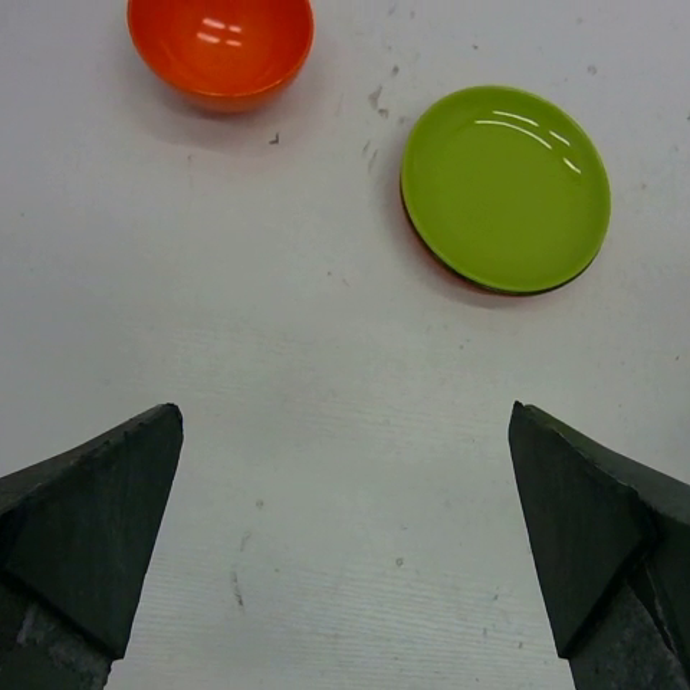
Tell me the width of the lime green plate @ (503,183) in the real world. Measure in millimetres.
I'd put it at 150 mm.
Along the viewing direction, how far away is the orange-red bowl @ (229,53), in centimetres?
It's 38.1 cm away.
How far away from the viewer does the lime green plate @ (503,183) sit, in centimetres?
About 39.8 cm.
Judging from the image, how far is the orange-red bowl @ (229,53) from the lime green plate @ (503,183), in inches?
Estimated: 8.3 in.
